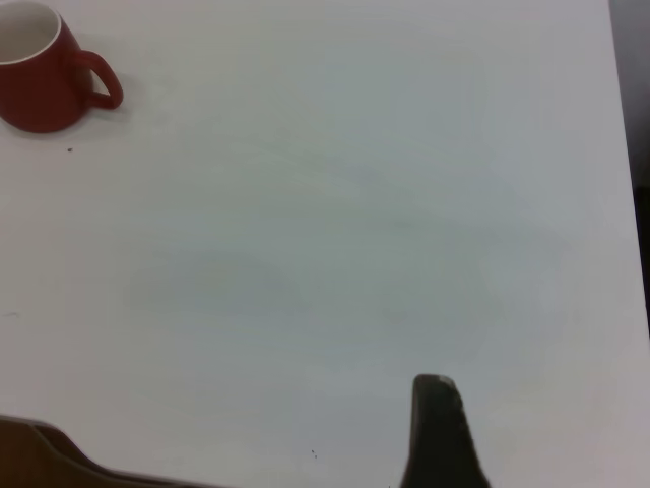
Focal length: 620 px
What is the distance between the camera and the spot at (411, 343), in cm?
49.3 centimetres

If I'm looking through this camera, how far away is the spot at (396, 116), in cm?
59.7 centimetres

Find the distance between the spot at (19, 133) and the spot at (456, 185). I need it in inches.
16.0 inches

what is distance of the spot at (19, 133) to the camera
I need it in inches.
22.8 inches

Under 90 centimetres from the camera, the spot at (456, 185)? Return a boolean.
true

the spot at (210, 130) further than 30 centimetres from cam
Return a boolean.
true

